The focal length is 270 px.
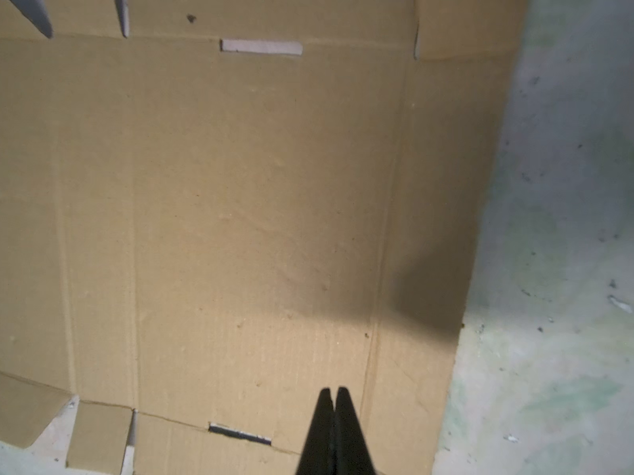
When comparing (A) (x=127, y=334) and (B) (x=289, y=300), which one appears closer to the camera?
(B) (x=289, y=300)

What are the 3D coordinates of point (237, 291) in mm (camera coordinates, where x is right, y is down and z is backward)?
(-42, 28, -146)

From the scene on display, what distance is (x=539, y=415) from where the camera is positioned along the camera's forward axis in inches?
4.85

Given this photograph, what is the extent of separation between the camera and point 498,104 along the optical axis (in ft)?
0.364

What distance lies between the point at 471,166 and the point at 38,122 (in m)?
0.225

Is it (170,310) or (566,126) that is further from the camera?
(170,310)

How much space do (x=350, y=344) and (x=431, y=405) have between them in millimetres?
52

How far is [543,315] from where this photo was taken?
4.62 inches

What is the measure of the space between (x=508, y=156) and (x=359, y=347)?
10.8cm

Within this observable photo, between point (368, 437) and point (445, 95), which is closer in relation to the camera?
point (445, 95)

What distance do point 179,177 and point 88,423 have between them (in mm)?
170

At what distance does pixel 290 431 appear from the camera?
0.152 m

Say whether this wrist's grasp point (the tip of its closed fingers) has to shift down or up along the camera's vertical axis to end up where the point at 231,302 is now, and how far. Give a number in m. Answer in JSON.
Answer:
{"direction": "up", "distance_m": 0.021}

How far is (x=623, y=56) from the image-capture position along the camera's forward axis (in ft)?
0.329

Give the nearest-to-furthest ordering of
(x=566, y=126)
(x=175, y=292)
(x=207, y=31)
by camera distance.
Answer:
1. (x=566, y=126)
2. (x=207, y=31)
3. (x=175, y=292)

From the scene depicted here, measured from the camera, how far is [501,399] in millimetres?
126

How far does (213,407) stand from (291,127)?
155 millimetres

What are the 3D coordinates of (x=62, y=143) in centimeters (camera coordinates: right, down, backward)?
(-13.8, -4.7, -15.6)

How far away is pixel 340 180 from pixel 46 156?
0.164m

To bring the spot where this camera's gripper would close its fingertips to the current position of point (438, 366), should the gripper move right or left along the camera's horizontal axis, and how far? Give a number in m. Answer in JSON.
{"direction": "right", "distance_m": 0.057}

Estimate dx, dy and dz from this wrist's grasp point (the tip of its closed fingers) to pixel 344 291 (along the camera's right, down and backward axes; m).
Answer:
(0.010, -0.029, -0.042)

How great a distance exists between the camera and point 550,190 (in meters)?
0.111

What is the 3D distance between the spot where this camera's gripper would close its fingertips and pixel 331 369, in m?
0.051

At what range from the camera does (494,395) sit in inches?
4.97

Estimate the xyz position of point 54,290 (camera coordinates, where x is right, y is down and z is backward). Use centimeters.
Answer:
(-15.9, 3.0, -17.1)

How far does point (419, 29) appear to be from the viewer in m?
0.113

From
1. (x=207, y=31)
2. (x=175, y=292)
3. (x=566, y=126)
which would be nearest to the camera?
(x=566, y=126)
